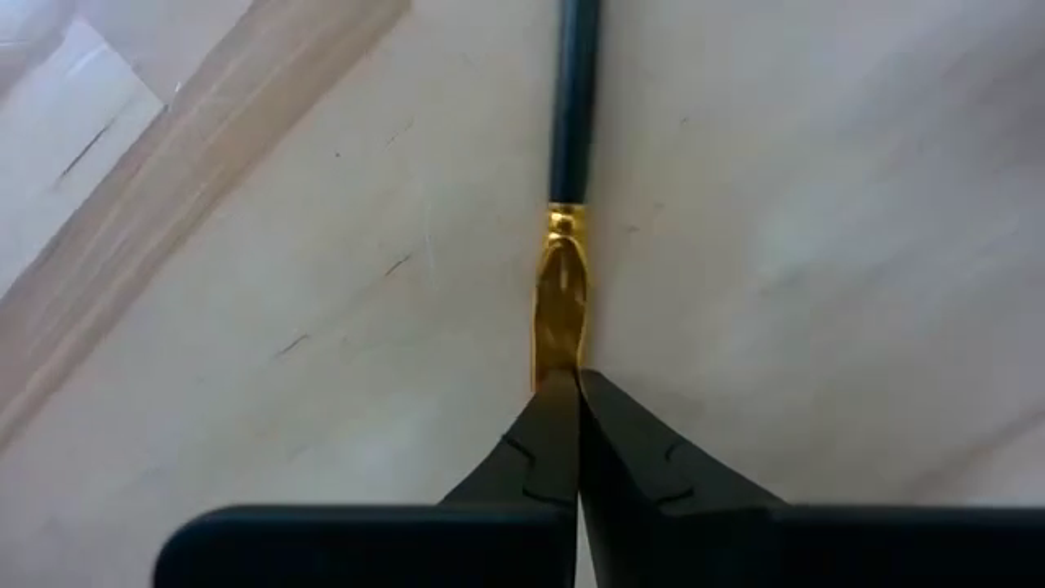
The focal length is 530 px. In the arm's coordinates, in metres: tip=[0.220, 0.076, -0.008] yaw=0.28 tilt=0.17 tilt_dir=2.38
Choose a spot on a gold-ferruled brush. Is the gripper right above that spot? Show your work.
Gold-ferruled brush: at (562, 195)
Going straight down, the gripper lands at: (575, 386)
Offset right in the picture ≈ -0.003 m
Offset up in the picture ≈ 0.040 m
Picture right, in the arm's axes = (cos(yaw), sin(yaw)) = (cos(0.28), sin(0.28)) = (0.961, 0.276)
Picture up, in the arm's axes = (-sin(yaw), cos(yaw)) = (-0.276, 0.961)
Move = offset right · picture right + offset up · picture up = -0.003 · (0.961, 0.276) + 0.040 · (-0.276, 0.961) = (-0.014, 0.038) m
New position = tip + move = (0.220, 0.076) + (-0.014, 0.038) = (0.206, 0.114) m
Length of the move = √((-0.014)² + 0.038²) = 0.040 m
Lined up (within 0.02 m)? 0.040 ≥ 0.02, so no
